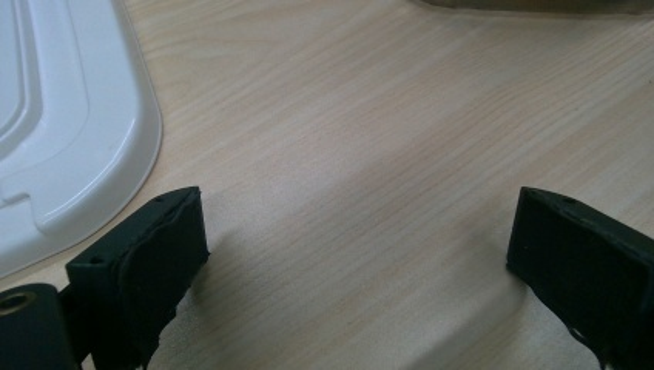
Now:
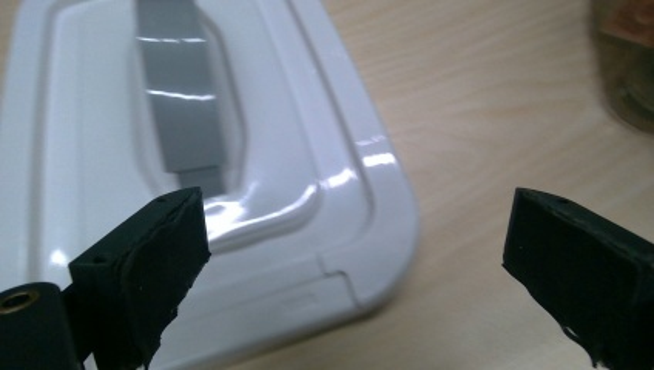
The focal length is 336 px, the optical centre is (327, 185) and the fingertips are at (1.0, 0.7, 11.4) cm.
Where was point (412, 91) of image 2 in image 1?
[184, 4]
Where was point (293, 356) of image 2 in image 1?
out of view
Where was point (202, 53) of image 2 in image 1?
out of view
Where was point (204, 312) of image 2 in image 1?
out of view
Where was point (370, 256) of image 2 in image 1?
[68, 170]
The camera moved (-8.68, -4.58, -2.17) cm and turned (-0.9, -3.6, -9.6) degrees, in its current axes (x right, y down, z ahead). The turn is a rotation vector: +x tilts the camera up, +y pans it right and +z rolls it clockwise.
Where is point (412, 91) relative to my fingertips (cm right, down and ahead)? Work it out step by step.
In image 1: (184, 4)
Lens distortion: small
With the camera's turn undone = (184, 4) rotated by (0.9, 3.6, 9.6) degrees = (239, -18)
Shift in x = 239 - 412 = -173 px
Pixels from centre = 239 - 327 = -88 px
Depth = (focal length × move right - pixels from centre × move ahead) / shift = (336 × (-8.68) - (-88) × (-2.17)) / (-173) = (-2916.48 - 190.96) / (-173) = -3107.44 / (-173) = 18.0 cm
Right of the camera = (x - centre x) × depth / focal length = (412 - 327) × 18.0 / 336 = 4.6 cm
Down from the camera = (y - centre y) × depth / focal length = (91 - 185) × 18.0 / 336 = -5.0 cm
Offset = (right, down, depth) - fingertips = (4.6, -5.0, 18.0) - (1.0, 0.7, 11.4) = (3.6, -5.7, 6.6) cm
Would the fingertips close on that exact spot? no
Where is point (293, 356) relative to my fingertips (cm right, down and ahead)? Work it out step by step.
In image 1: out of view, so can't triangulate
Depth ≈ 12.4 cm
Right of the camera = (x - centre x) × depth / focal length = (293 - 327) × 12.4 / 336 = -1.3 cm
Down from the camera = (y - centre y) × depth / focal length = (356 - 185) × 12.4 / 336 = 6.3 cm
Offset = (right, down, depth) - fingertips = (-1.3, 6.3, 12.4) - (1.0, 0.7, 11.4) = (-2.3, 5.6, 1.0) cm
Would the fingertips close on that exact spot? no
